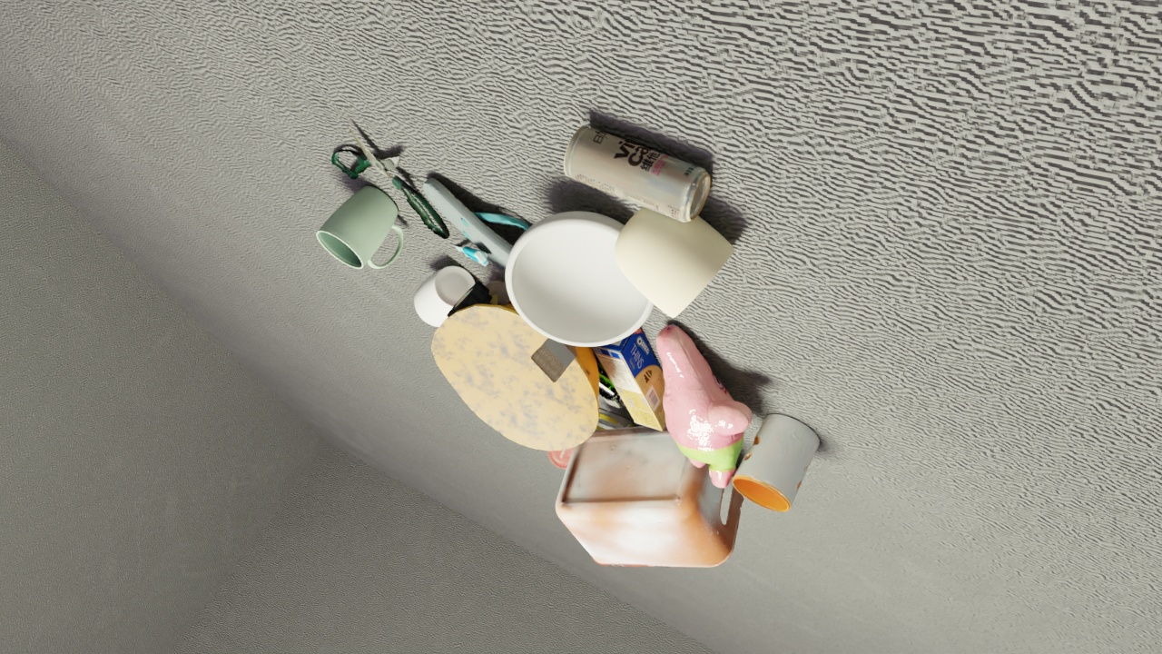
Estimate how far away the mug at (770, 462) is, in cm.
112.0
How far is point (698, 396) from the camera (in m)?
1.062
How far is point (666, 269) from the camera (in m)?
0.811
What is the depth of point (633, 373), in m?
1.171
